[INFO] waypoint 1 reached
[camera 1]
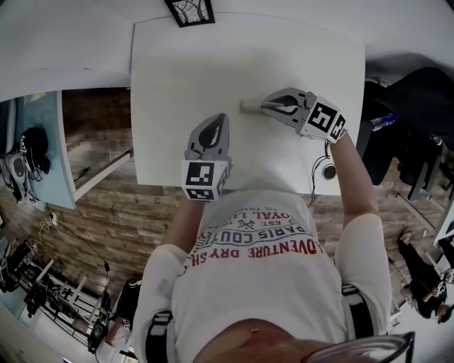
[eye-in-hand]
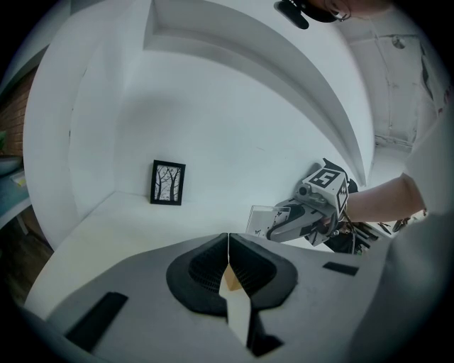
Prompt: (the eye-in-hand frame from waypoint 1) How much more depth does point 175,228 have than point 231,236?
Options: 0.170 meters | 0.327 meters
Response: 0.170 meters

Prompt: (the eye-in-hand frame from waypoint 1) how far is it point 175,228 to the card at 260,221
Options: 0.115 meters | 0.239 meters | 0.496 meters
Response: 0.239 meters

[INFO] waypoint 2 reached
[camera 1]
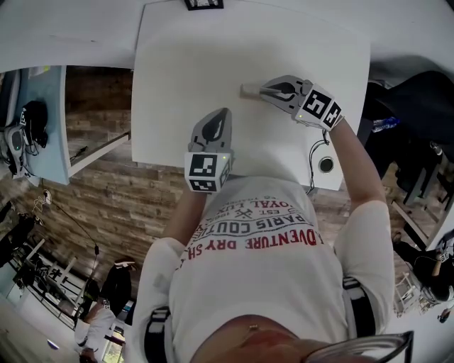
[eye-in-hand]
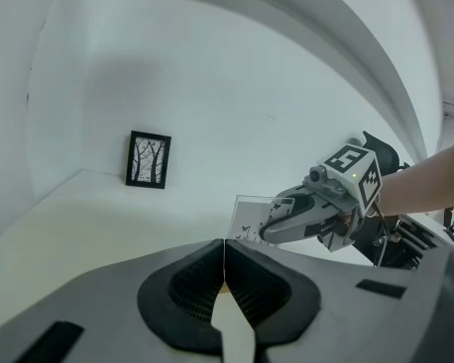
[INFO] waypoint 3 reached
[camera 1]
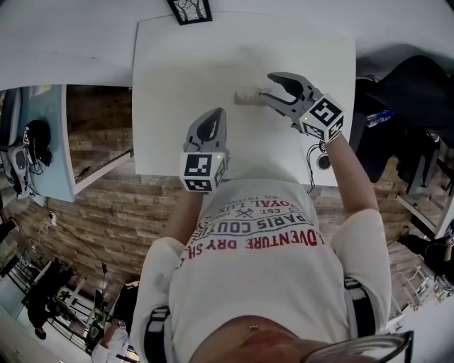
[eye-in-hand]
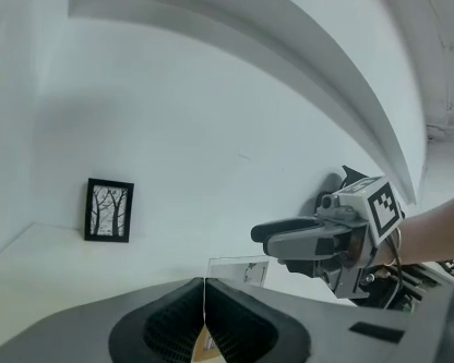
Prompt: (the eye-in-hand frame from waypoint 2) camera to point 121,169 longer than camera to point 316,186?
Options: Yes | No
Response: Yes

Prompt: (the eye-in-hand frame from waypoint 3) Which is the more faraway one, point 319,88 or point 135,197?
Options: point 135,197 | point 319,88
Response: point 319,88

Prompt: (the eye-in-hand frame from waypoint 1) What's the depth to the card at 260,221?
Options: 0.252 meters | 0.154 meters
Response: 0.154 meters

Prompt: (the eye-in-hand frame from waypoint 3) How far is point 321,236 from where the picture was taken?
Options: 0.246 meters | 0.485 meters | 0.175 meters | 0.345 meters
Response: 0.175 meters

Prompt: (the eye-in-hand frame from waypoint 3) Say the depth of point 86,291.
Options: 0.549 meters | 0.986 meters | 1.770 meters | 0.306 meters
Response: 0.306 meters

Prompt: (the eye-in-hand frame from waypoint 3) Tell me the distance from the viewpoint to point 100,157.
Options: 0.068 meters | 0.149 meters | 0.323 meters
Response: 0.323 meters

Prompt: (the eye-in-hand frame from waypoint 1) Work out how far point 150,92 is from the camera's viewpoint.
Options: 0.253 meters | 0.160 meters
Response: 0.253 meters

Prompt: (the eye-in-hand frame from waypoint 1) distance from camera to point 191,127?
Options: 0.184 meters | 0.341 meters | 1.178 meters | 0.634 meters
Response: 0.341 meters

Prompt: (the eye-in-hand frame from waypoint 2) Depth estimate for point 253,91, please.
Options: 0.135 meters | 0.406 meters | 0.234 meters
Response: 0.406 meters

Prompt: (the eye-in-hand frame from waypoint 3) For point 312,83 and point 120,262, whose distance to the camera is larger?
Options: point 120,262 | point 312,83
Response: point 312,83

